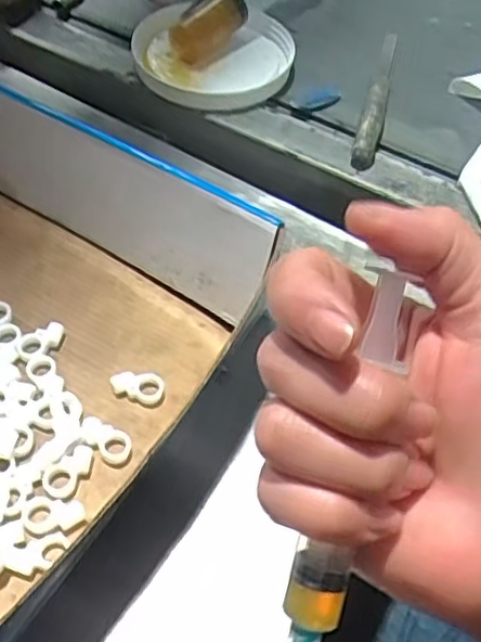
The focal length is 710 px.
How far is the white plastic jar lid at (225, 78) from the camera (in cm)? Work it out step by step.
Opposite edges: (130, 48), (293, 66)
Actual span across the line of sight ≈ 13.1 cm
Apparent span = √((293 − 130)² + (66 − 48)²) = 164 px
Depth = focal length × actual span / apparent span = 710 × 13.1 / 164 = 56.7 cm
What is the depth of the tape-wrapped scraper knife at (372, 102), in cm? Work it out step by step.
Opposite edges: (395, 34), (358, 172)
Actual span across the line of sight ≈ 11.0 cm
Apparent span = √((395 − 358)² + (172 − 34)²) = 143 px
Depth = focal length × actual span / apparent span = 710 × 11.0 / 143 = 54.6 cm
